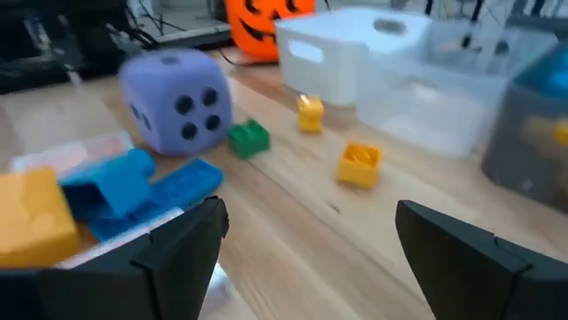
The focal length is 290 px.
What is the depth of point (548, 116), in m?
0.197
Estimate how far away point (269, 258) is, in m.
0.189
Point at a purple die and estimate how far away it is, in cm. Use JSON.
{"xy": [176, 100], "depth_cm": 24.8}
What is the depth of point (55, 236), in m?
0.166
